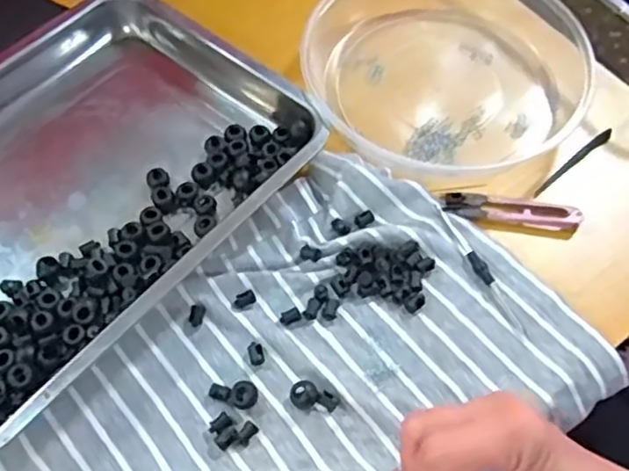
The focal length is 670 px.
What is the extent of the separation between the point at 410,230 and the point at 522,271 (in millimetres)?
84

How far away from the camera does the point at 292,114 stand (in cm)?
53.5

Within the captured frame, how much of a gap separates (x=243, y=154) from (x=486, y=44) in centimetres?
23.8

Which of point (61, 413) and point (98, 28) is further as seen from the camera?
point (98, 28)

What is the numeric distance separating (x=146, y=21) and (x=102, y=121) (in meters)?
0.100

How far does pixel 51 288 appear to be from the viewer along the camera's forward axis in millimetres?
459

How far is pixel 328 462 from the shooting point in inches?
16.32

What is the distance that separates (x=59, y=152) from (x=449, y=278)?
31.8cm

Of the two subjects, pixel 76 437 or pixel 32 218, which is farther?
pixel 32 218

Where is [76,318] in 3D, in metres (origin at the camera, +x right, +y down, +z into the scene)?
(-0.156, 0.054, 0.438)

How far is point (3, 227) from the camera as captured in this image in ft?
1.623

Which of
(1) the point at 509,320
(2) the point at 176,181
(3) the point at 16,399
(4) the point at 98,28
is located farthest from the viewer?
(4) the point at 98,28

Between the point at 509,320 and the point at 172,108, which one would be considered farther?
the point at 172,108

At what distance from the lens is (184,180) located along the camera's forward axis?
1.671 feet

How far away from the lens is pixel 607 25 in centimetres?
61.5

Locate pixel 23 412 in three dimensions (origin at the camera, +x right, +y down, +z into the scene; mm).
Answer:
(-169, 103, 387)

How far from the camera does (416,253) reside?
476mm

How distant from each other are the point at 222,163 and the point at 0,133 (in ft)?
0.609

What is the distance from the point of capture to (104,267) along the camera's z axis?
1.531 feet

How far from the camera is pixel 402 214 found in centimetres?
49.6

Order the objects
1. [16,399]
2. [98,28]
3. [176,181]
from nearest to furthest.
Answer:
[16,399], [176,181], [98,28]

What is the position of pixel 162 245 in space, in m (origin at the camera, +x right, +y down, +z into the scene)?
(-0.107, 0.007, 0.474)

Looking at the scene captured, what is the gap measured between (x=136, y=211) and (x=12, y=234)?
0.092 meters
